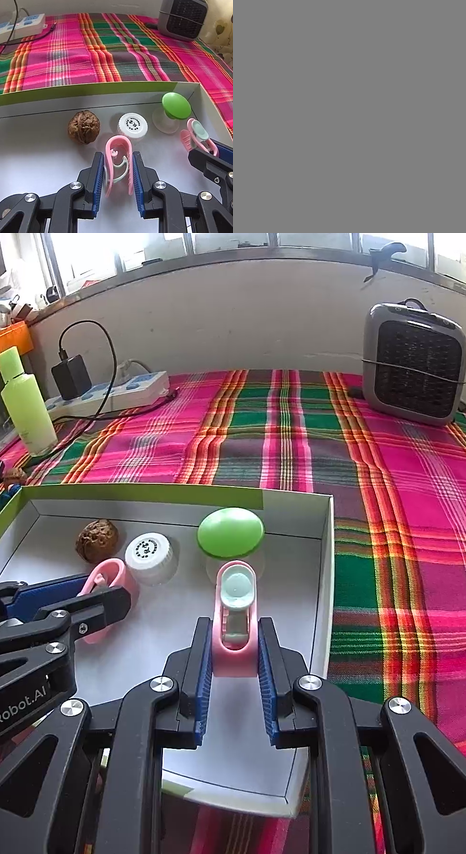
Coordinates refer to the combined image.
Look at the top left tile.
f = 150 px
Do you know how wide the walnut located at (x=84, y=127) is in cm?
2.7 cm.
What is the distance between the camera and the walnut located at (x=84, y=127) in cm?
11.9 cm.
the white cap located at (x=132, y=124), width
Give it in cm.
2.7 cm.
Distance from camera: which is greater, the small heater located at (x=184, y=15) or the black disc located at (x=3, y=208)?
The small heater.
